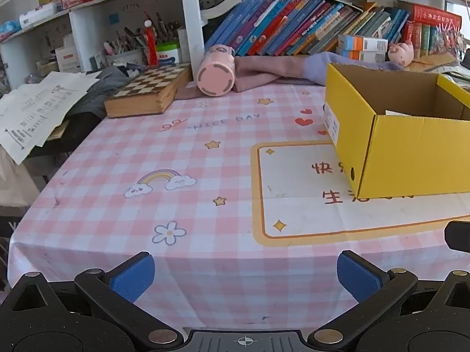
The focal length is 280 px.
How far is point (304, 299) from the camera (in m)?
0.317
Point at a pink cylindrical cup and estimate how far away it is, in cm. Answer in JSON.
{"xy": [215, 75], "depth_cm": 59.1}
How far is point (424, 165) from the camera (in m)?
0.302
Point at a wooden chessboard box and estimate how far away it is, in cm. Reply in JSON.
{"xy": [148, 91], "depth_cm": 57.0}
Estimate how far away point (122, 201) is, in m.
0.364
